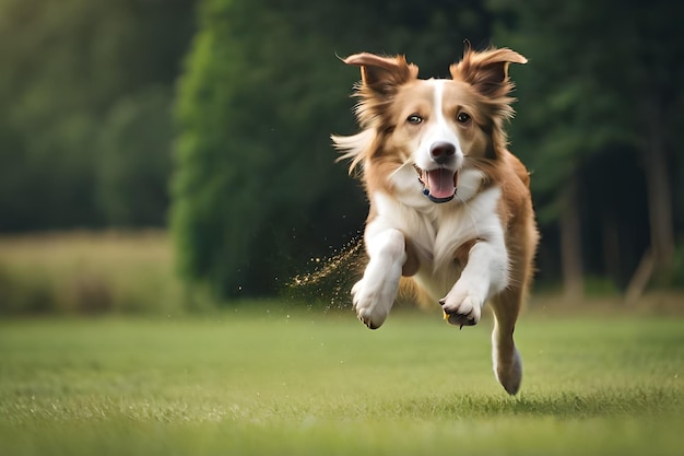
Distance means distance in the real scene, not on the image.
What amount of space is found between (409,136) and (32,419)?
2.52 meters

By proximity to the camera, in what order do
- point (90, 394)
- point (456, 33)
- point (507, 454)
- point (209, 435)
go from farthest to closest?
point (456, 33) > point (90, 394) > point (209, 435) > point (507, 454)

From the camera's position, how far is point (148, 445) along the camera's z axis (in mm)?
4297

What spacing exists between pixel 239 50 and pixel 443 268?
1373 cm

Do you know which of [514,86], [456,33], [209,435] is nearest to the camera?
[209,435]

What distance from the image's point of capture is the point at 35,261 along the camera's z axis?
833 inches

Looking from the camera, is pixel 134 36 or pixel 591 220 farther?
pixel 134 36

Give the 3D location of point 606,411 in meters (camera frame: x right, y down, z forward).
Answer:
(1.36, 0.94, 5.38)

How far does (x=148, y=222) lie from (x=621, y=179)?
51.5 ft

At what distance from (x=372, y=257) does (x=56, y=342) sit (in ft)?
30.5

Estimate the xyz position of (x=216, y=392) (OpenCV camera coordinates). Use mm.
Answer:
(-864, 1132, 7250)

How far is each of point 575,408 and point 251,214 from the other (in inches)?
500

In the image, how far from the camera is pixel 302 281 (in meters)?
6.51

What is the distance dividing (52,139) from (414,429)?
31013mm

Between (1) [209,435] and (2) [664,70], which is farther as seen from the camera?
(2) [664,70]

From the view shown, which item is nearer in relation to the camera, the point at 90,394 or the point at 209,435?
the point at 209,435

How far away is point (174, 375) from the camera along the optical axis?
351 inches

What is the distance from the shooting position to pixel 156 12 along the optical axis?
31.4m

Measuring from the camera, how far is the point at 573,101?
16.8m

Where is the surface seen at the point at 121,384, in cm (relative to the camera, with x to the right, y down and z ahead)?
(-171, 121, 816)

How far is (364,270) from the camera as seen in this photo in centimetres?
581

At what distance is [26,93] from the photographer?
114 feet

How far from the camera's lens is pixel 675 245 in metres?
17.4
